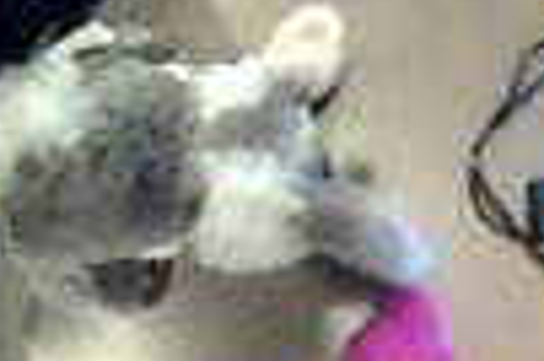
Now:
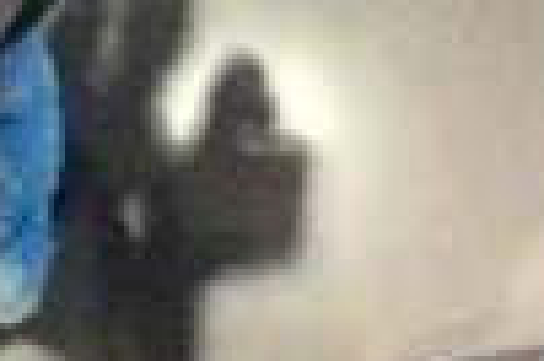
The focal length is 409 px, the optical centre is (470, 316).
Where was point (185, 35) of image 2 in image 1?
out of view
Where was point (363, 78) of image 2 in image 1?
out of view
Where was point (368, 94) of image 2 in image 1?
out of view
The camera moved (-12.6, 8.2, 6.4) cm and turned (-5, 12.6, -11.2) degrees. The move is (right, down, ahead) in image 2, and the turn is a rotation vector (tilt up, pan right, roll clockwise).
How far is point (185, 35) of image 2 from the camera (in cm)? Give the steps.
Same point in image 1: out of view, so can't triangulate
Depth by eye ~ 7.8 cm
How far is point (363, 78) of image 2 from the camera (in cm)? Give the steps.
Same point in image 1: out of view, so can't triangulate
Depth by eye ~ 10.9 cm
